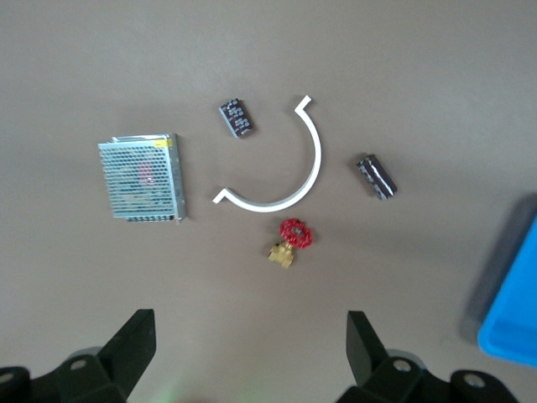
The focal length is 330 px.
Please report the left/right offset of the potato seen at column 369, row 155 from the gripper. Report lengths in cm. The camera can't see the potato from here.
